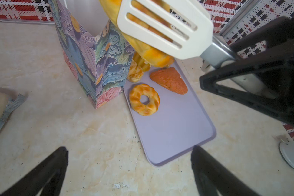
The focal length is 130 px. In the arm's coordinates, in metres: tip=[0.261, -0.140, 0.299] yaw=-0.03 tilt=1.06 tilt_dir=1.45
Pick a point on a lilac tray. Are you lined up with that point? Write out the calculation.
Lilac tray: at (177, 126)
Where the gripper would land, going straight down: (109, 167)
Error right in the picture ≈ 0.213 m
Error up in the picture ≈ 0.108 m
Picture right, in the arm's axes = (cos(yaw), sin(yaw)) = (cos(-0.03), sin(-0.03)) = (1.000, -0.030)
Picture up, in the arm's axes = (-sin(yaw), cos(yaw)) = (0.030, 1.000)
Move = error right * picture right + error up * picture up = 0.213 * (1.000, -0.030) + 0.108 * (0.030, 1.000) = (0.216, 0.102) m
Target = tip + move = (0.261, -0.140) + (0.216, 0.102) = (0.477, -0.038) m
Distance to move = sqrt(0.216^2 + 0.102^2) = 0.239 m
Lined up (within 0.02 m)? 0.239 >= 0.02, so no
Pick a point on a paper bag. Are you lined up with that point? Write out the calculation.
Paper bag: at (90, 62)
Where the gripper would land, going straight down: (109, 167)
Error right in the picture ≈ -0.055 m
Error up in the picture ≈ 0.145 m
Picture right, in the arm's axes = (cos(yaw), sin(yaw)) = (cos(-0.03), sin(-0.03)) = (1.000, -0.030)
Picture up, in the arm's axes = (-sin(yaw), cos(yaw)) = (0.030, 1.000)
Move = error right * picture right + error up * picture up = -0.055 * (1.000, -0.030) + 0.145 * (0.030, 1.000) = (-0.051, 0.147) m
Target = tip + move = (0.261, -0.140) + (-0.051, 0.147) = (0.210, 0.007) m
Distance to move = sqrt((-0.051)^2 + 0.147^2) = 0.156 m
Lined up (within 0.02 m)? 0.156 >= 0.02, so no
